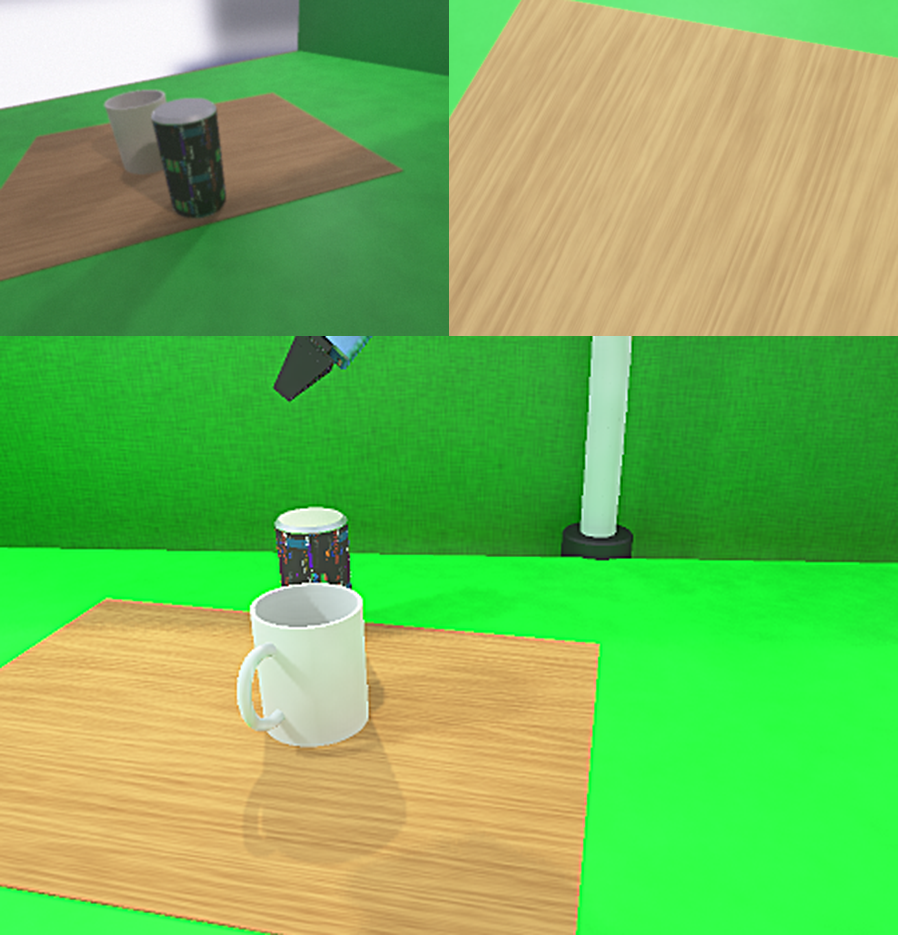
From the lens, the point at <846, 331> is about 0.330 meters away.
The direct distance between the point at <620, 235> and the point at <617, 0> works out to 0.188 meters.
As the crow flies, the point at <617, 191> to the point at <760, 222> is 0.091 meters.
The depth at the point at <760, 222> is 0.372 meters.
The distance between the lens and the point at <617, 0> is 0.486 meters.
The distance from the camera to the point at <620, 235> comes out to 0.391 meters.
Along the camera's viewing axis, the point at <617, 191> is 0.406 meters out.
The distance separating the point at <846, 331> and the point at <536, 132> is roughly 0.238 meters.
